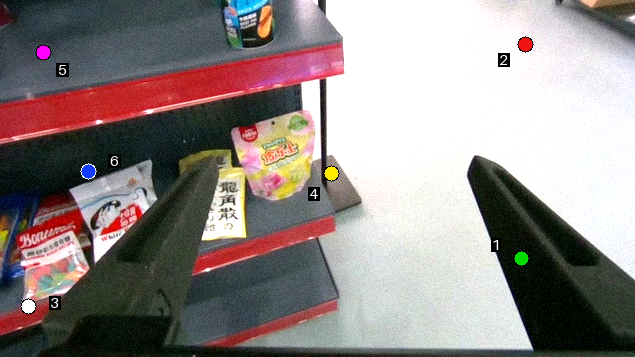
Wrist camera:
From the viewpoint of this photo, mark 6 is 0.81m away.
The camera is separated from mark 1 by 0.10m.
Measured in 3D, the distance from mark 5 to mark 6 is 0.47m.
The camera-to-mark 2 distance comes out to 2.36m.
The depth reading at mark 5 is 0.42m.
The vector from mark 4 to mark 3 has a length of 1.12m.
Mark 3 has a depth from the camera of 0.63m.
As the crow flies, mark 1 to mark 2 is 2.86m.
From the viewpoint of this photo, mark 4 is 1.53m away.
